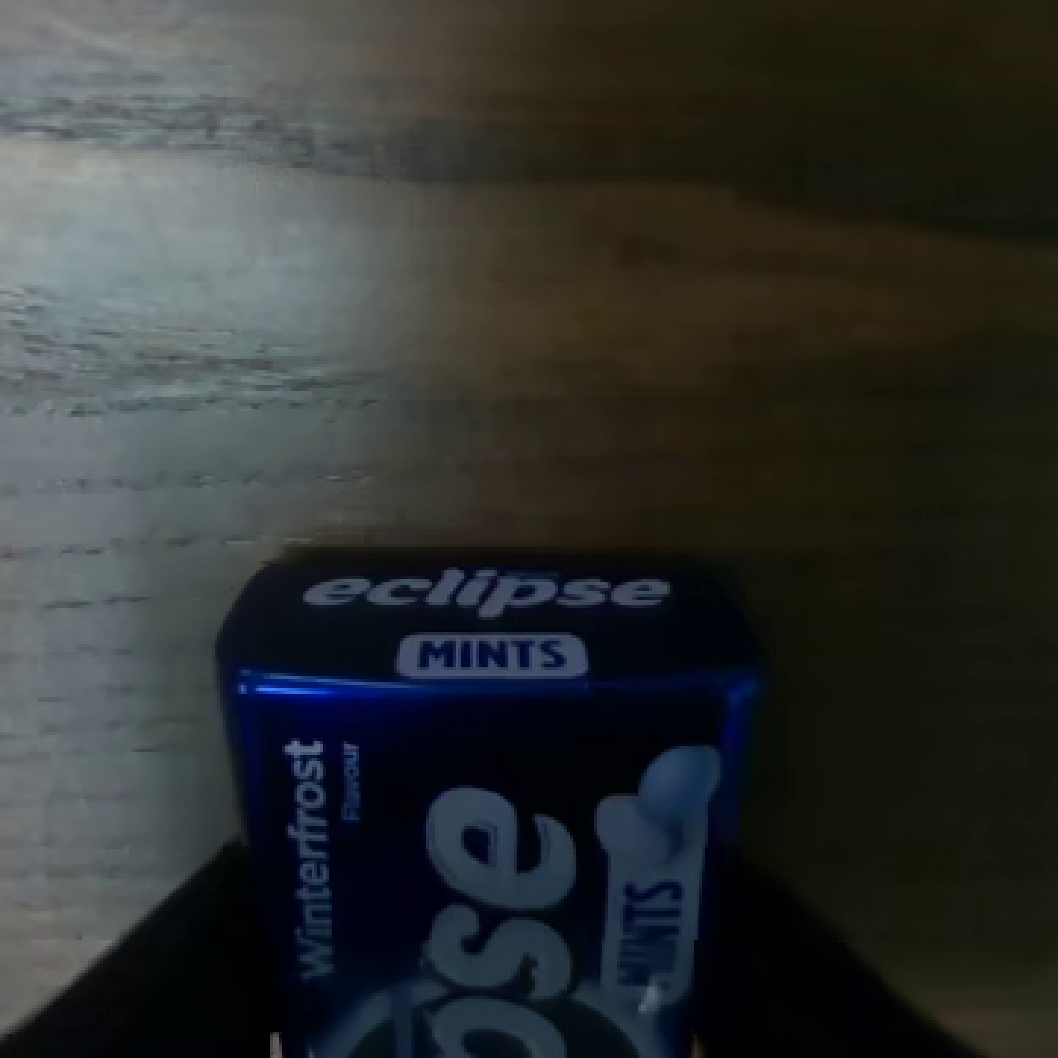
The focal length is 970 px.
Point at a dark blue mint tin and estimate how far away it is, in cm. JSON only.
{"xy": [489, 703], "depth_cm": 6.3}
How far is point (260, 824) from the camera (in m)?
0.067
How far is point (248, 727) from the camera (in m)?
0.065
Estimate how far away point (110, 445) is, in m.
0.080
